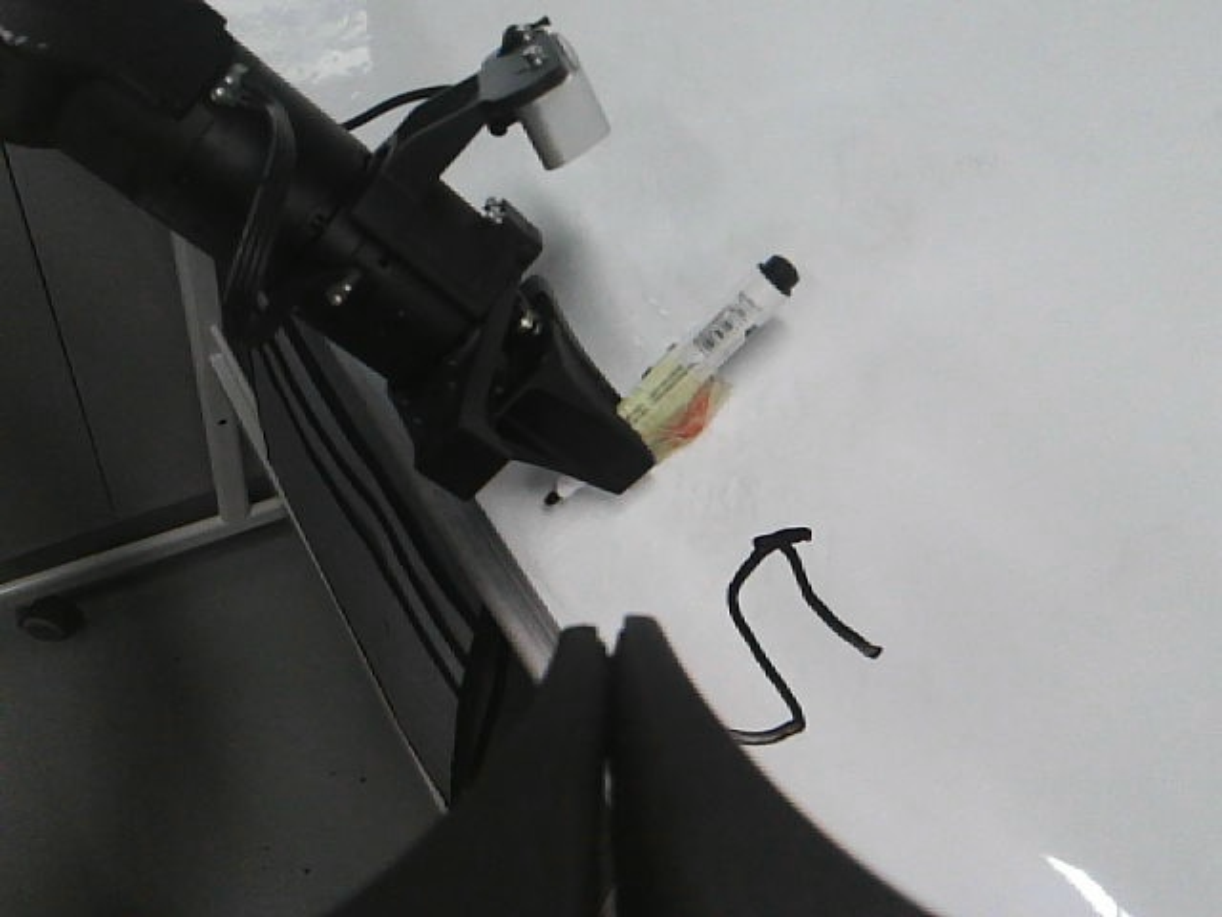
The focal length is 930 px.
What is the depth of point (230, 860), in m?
1.096
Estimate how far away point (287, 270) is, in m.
0.277
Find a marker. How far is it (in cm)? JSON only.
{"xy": [673, 402], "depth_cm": 34.1}
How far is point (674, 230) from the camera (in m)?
0.383
